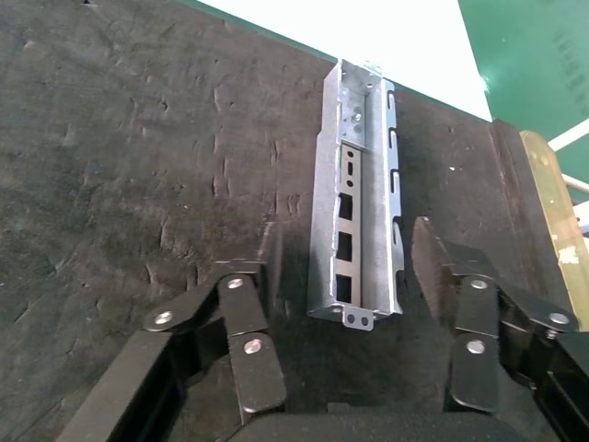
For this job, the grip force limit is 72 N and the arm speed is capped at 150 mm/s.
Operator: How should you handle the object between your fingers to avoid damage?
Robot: Grip its sides gently, avoiding bending thin edges.
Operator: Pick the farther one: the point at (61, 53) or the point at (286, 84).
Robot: The point at (286, 84)
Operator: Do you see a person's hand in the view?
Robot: No, there isn't one.
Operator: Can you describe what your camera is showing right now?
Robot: A long, open, silver metal channel with slots and holes lies on a dark, scuffed surface between two black gripper fingers, with a white area and a green floor beyond.
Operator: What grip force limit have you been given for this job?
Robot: My grip force limit is 72 N.
